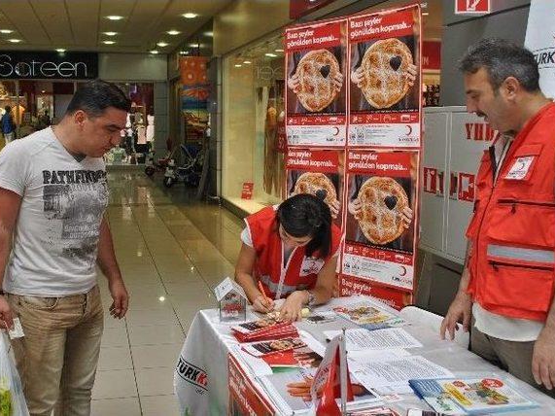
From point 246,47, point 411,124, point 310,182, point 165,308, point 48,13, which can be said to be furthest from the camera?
point 48,13

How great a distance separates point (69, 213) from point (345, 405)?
1249 millimetres

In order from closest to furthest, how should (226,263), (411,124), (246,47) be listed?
(411,124) < (226,263) < (246,47)

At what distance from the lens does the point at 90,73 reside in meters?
19.3

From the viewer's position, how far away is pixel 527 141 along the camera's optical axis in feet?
6.11

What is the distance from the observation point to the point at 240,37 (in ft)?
32.6

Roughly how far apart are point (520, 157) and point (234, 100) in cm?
976

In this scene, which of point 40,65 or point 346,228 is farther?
point 40,65

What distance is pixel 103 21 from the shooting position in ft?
44.1

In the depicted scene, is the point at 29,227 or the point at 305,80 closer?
the point at 29,227

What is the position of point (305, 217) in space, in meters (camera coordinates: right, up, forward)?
(0.11, -0.04, 2.57)

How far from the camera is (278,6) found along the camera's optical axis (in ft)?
25.7

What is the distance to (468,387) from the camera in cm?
180

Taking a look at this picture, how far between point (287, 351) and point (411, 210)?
5.58ft

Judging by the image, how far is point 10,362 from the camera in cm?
213

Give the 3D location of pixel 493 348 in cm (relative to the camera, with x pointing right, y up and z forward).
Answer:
(67, -44, 205)

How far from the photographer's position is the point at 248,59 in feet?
35.2

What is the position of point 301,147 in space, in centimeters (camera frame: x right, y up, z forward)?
(16, 40, 430)

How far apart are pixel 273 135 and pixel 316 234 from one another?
711 cm

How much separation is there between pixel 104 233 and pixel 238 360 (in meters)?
0.94

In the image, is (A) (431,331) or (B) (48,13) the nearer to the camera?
(A) (431,331)

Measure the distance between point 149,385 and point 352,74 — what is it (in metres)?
2.15

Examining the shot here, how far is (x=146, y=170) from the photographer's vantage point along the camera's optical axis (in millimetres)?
18081
